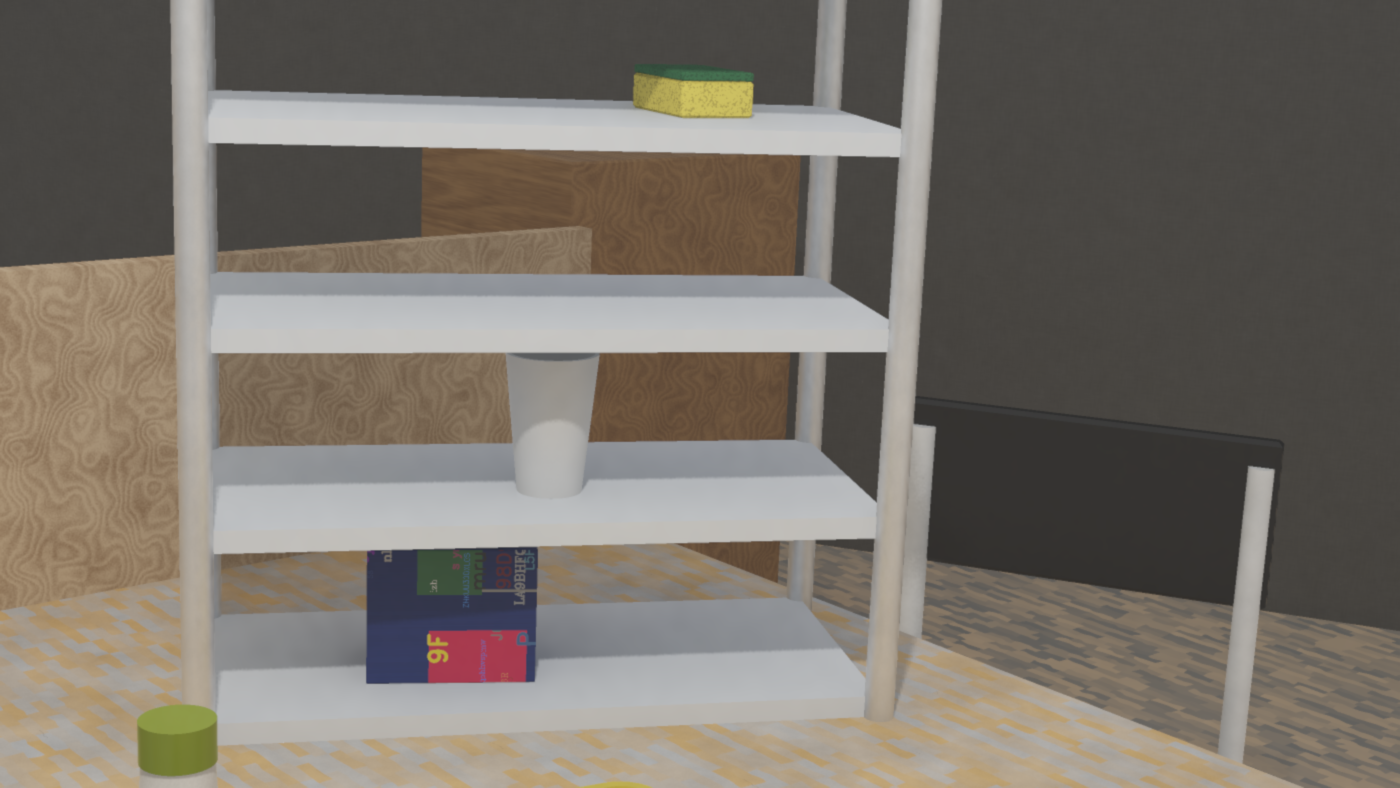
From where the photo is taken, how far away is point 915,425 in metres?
2.279

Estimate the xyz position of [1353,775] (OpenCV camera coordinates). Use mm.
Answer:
(1133, 661, 3410)

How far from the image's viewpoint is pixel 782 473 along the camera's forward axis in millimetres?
1473

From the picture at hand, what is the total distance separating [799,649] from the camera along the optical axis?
1488 millimetres

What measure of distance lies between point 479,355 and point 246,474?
418 millimetres

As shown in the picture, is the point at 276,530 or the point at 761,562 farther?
the point at 761,562

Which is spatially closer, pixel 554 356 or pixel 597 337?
pixel 597 337

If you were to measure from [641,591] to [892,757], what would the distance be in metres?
0.377

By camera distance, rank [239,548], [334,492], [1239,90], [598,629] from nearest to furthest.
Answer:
[239,548] → [334,492] → [598,629] → [1239,90]

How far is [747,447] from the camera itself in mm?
1546

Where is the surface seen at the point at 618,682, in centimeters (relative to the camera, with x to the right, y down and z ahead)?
(-5.8, 20.6, 140.5)

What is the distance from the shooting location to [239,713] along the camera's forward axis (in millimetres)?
1320

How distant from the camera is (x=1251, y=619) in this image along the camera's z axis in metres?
2.178

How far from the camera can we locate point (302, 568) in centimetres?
167.6

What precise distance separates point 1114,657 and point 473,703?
278.7 cm

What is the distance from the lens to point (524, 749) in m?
1.320

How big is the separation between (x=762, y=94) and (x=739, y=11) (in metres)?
0.192
